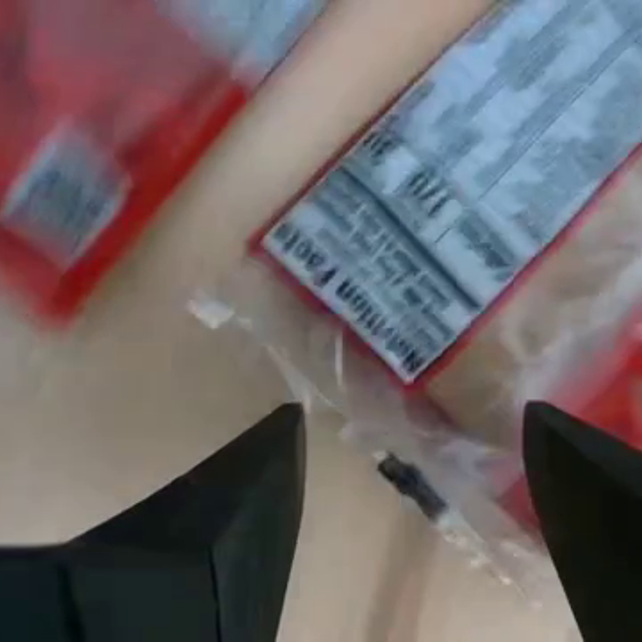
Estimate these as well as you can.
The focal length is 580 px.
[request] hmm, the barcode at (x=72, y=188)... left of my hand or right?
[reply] Left.
